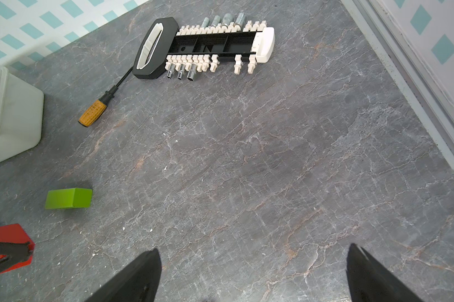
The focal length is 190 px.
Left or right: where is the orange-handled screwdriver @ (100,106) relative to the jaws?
left
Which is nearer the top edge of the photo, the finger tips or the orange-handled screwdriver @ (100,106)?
the orange-handled screwdriver @ (100,106)
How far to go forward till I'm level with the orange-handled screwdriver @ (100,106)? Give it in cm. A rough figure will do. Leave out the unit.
31
